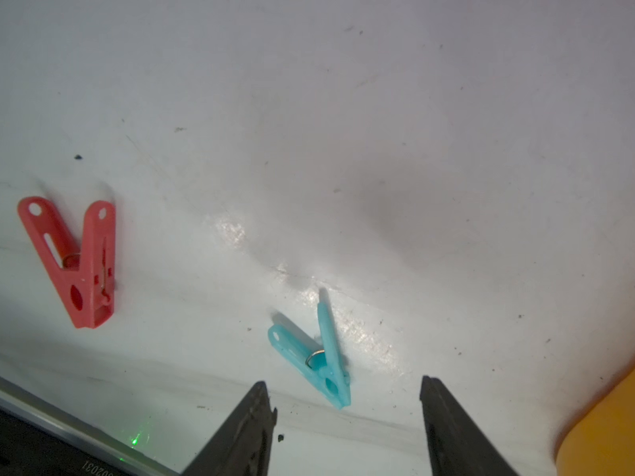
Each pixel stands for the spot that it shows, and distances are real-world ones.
> How distant is the spot at x=478, y=24 from the spot at x=145, y=312? Use a full sentence.
The vector from the spot at x=145, y=312 to the spot at x=478, y=24 has a length of 186 millimeters.
> How distant is the spot at x=607, y=381 from the spot at x=70, y=424? Use a full sentence.
The vector from the spot at x=70, y=424 to the spot at x=607, y=381 has a length of 332 millimeters.
> How distant is the spot at x=258, y=233 from the spot at x=489, y=306? Use a full sentence.
The vector from the spot at x=489, y=306 to the spot at x=258, y=233 has a length of 120 millimeters.
